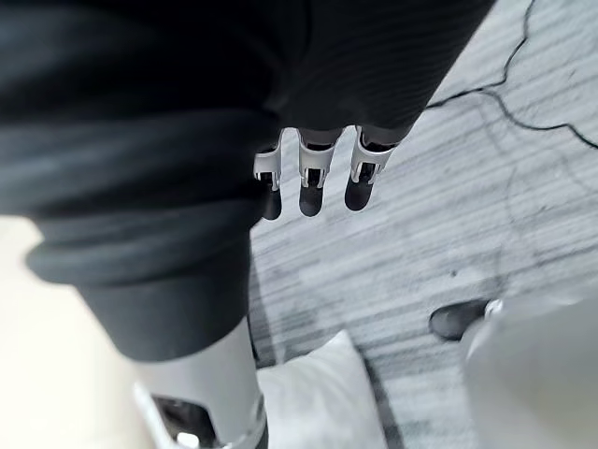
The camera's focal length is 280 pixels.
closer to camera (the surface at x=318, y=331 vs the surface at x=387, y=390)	surface at x=387, y=390
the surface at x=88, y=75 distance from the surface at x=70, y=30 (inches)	0.2
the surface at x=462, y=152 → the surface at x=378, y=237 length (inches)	9.1
